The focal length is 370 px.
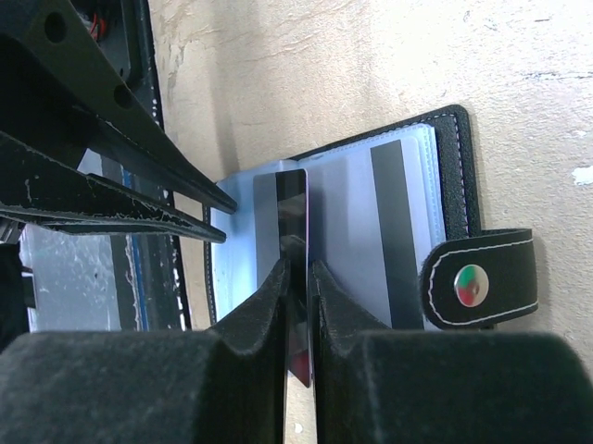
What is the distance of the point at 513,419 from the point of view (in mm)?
29

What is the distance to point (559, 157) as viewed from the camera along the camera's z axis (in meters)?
0.10

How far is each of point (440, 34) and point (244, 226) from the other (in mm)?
120

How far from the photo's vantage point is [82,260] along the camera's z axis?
39.3 centimetres

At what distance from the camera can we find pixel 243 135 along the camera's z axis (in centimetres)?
19.8

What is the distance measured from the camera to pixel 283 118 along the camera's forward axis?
175 millimetres

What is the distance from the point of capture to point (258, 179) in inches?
6.82

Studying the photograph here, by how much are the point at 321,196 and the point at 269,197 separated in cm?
2.7

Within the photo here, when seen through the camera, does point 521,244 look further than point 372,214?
No

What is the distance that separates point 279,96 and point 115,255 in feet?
0.77

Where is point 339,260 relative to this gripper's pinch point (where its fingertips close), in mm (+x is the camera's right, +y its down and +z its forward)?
(16, -3, -4)

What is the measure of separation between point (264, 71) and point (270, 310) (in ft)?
0.45

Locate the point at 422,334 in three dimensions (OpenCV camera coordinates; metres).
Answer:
(0.011, 0.010, 0.034)

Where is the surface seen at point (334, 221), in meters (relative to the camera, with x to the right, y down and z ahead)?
(0.013, -0.002, 0.146)

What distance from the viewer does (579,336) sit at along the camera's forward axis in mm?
99

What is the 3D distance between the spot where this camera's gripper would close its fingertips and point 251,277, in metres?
0.04

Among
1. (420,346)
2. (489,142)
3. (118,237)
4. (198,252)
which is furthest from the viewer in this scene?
(118,237)

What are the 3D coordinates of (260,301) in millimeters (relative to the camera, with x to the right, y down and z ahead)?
(-11, 20, 97)

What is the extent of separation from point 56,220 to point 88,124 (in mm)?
50

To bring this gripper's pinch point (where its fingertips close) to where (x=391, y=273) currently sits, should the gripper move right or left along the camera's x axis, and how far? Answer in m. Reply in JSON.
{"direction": "right", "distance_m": 0.033}

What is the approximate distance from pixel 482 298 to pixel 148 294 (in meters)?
0.27

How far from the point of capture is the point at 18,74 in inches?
4.30

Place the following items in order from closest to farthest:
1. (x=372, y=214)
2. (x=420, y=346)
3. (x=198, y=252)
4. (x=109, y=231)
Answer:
(x=420, y=346) < (x=372, y=214) < (x=109, y=231) < (x=198, y=252)

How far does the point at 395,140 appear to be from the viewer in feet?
0.41

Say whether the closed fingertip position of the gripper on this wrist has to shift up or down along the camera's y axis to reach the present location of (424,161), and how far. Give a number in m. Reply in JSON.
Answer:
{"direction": "up", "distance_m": 0.037}

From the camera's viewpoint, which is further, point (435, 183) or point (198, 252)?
point (198, 252)

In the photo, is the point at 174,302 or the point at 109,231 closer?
the point at 109,231
